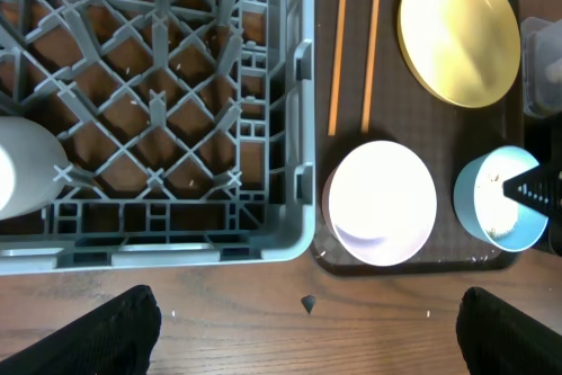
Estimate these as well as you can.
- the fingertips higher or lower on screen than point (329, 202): lower
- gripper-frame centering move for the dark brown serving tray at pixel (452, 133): 18.1 centimeters to the right, then 7.4 centimeters down
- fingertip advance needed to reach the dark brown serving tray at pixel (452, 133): 35.3 centimeters
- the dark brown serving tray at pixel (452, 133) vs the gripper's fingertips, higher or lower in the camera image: higher
